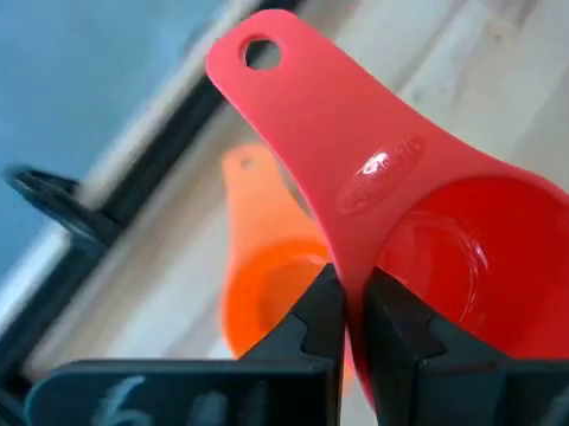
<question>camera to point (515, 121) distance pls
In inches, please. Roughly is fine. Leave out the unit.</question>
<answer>10</answer>
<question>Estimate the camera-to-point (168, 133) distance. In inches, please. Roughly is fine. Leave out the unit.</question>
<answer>10</answer>
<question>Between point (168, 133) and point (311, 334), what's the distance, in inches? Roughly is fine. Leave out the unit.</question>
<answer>9</answer>
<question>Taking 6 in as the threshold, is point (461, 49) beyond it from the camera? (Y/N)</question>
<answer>Y</answer>
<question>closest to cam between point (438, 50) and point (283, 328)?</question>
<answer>point (283, 328)</answer>
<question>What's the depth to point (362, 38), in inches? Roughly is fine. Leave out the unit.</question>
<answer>11</answer>
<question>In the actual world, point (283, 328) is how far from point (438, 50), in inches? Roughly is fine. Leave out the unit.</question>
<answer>11</answer>
